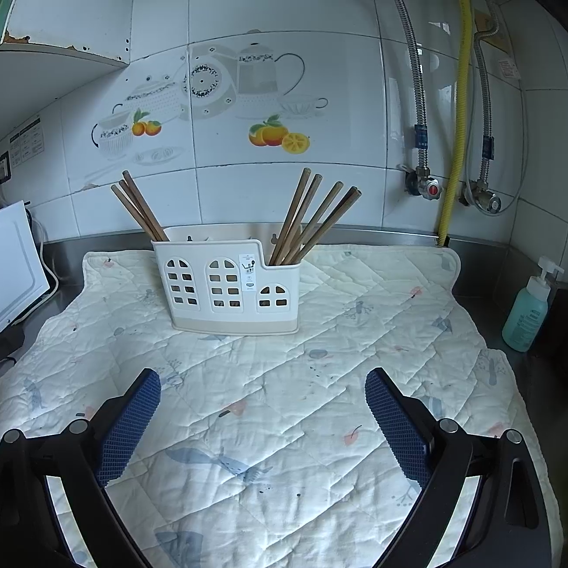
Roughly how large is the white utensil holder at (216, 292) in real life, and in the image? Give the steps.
Real size ≈ 18.7 cm
Opposite edges: (162, 280), (299, 278)
Size in the image = sqrt((299 - 162)^2 + (280 - 278)^2) = 137 px
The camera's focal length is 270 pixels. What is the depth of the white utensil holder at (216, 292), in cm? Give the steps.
Distance from the camera = focal length * real size / size in the image = 270 * 18.7 / 137 = 36.9 cm
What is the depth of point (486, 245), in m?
0.39
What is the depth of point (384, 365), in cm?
31.0
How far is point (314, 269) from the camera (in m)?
0.47
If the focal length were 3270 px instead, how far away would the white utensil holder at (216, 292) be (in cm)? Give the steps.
Distance from the camera = focal length * real size / size in the image = 3270 * 18.7 / 137 = 446.3 cm
